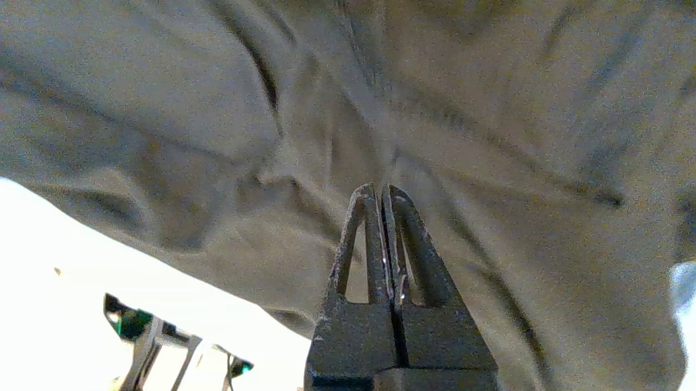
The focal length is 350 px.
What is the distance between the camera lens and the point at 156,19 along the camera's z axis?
14.2cm

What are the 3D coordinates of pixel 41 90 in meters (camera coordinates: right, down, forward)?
(-0.143, -0.049, 0.160)

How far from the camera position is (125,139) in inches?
6.50

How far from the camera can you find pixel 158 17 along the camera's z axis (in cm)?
14.1

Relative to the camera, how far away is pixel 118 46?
0.150 metres

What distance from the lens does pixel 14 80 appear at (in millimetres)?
157

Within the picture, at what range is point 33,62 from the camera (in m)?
0.155

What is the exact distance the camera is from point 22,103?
0.517 ft

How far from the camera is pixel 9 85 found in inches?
6.17

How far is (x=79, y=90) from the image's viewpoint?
0.160 metres

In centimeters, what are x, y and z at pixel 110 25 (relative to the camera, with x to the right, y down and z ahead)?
(-10.2, -7.3, 14.6)

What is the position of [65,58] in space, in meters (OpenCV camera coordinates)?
(-0.127, -0.062, 0.154)
